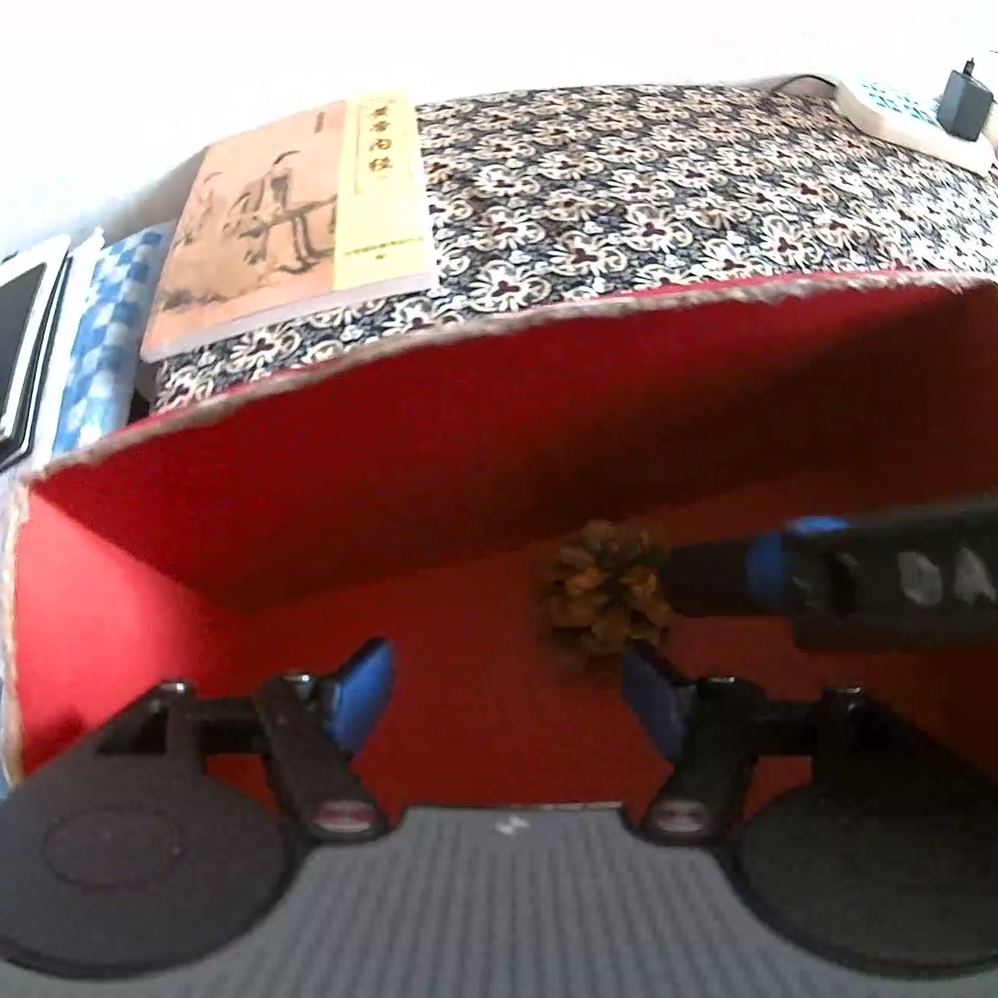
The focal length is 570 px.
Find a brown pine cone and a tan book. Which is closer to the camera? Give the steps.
Brown pine cone: at (606, 597), depth ~ 19.1 cm
Tan book: at (300, 222), depth ~ 29.3 cm
Depths: 19.1 < 29.3
Closer: brown pine cone
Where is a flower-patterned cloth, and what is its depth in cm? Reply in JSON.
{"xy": [692, 198], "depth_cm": 31.1}
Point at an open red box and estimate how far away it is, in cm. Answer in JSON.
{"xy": [421, 477], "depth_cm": 15.6}
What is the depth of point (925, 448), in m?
0.170
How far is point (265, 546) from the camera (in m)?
0.166
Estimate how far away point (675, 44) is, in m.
0.351
